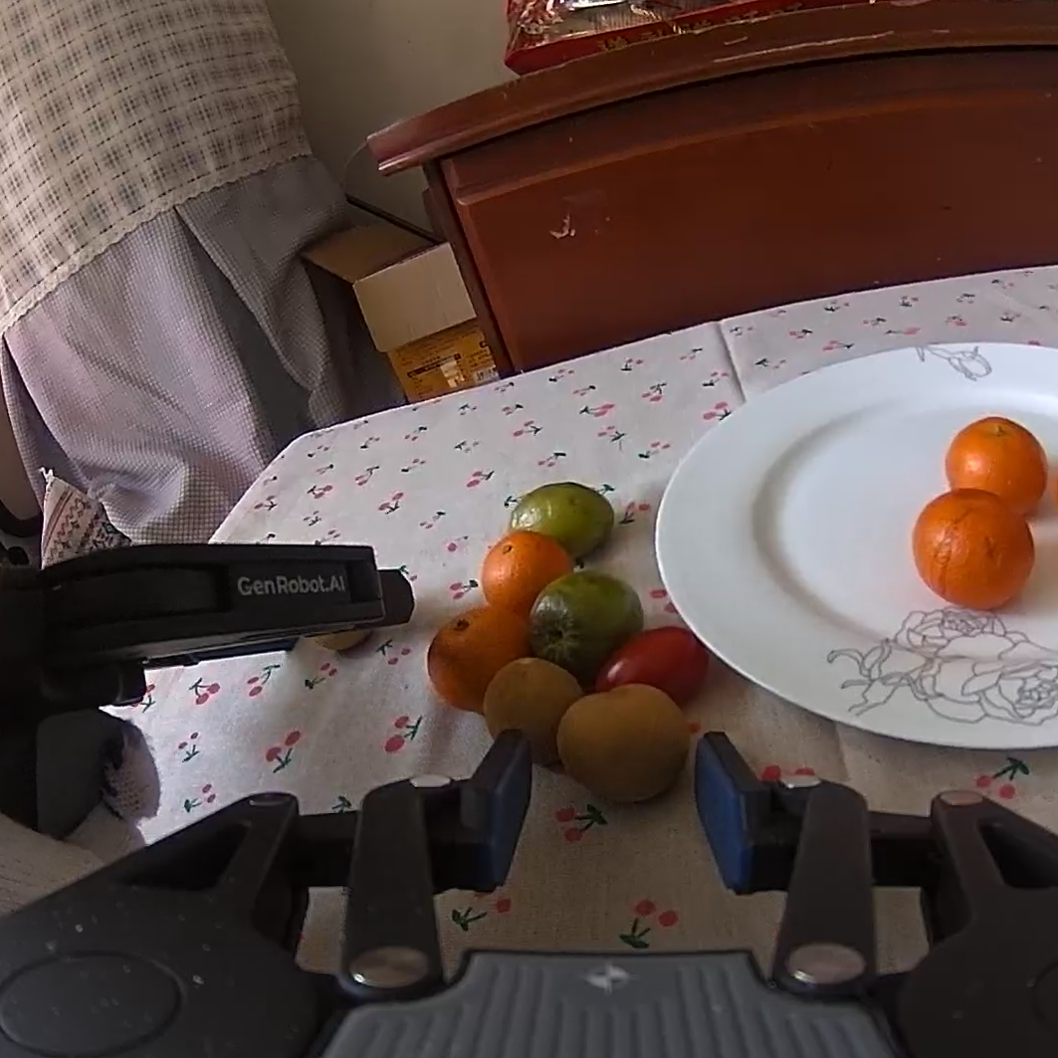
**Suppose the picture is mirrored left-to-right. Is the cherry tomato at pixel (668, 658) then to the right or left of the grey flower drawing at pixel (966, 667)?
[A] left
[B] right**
[B] right

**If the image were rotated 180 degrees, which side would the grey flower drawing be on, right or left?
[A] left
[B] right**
[A] left

